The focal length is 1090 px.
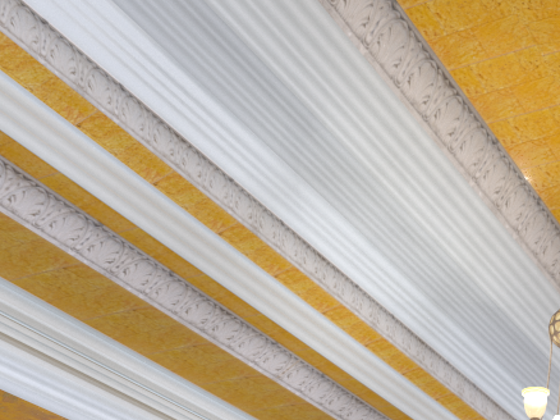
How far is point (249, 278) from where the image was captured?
215 inches

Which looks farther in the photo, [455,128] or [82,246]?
[455,128]

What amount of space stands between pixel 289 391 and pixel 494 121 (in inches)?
69.1

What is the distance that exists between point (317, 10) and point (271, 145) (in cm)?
62

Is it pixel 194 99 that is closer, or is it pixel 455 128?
pixel 194 99

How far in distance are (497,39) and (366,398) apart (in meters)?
2.14

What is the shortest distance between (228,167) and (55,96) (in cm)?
91

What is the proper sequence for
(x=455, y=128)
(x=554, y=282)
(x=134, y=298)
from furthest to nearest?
(x=554, y=282) → (x=455, y=128) → (x=134, y=298)

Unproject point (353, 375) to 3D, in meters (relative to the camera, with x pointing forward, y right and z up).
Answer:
(6.09, 0.39, -0.87)

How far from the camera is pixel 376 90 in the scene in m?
5.25

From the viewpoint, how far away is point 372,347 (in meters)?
6.20

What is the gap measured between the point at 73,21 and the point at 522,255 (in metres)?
2.96

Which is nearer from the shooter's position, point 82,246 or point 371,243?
point 82,246

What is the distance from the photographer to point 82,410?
512cm

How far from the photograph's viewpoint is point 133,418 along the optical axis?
5.33 metres

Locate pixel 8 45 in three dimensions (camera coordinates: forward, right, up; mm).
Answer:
(4321, -924, 519)

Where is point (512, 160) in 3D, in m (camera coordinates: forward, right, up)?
(6.06, 1.22, 0.26)

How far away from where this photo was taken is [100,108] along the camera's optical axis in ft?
15.1

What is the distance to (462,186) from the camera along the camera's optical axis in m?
5.86

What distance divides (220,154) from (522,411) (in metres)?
3.41

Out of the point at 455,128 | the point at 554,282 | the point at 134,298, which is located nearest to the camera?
the point at 134,298

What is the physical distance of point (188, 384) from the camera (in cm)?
614

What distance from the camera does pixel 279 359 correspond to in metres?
5.87
